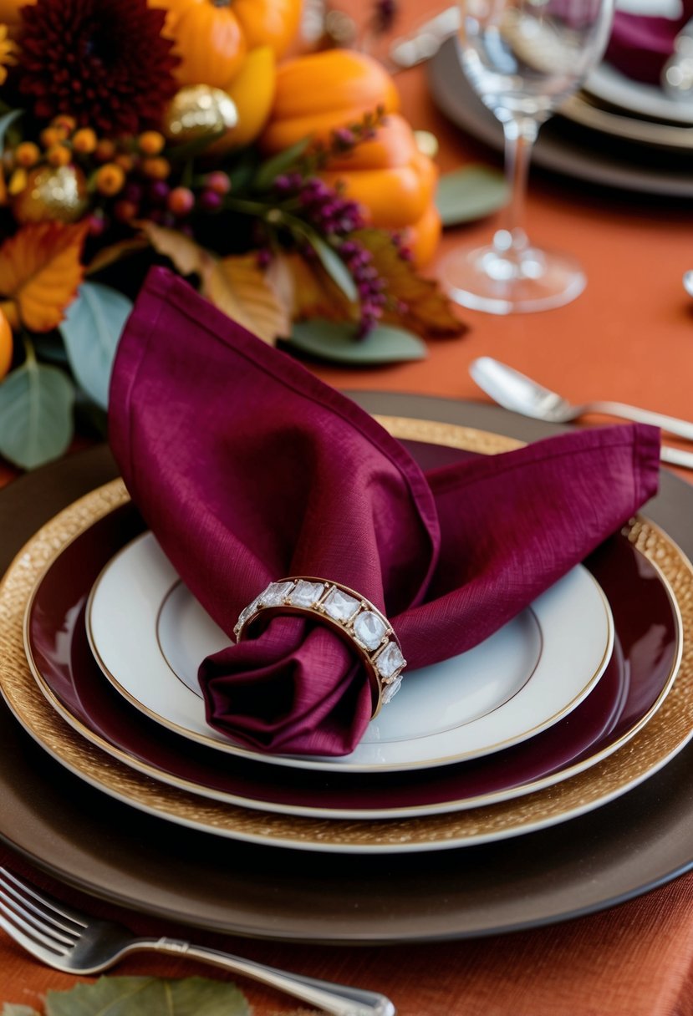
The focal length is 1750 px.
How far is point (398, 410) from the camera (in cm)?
87.4
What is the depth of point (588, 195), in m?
1.213
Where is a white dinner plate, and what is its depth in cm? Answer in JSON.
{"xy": [428, 699], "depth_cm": 67.9}
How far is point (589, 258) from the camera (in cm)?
113.1
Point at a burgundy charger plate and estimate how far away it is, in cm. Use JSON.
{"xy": [350, 791], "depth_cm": 62.9}
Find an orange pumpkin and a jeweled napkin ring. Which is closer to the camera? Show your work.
Orange pumpkin: at (373, 160), depth ~ 102.6 cm
Jeweled napkin ring: at (339, 619), depth ~ 64.8 cm
Compare the depths: 64.8 < 102.6
Closer: jeweled napkin ring
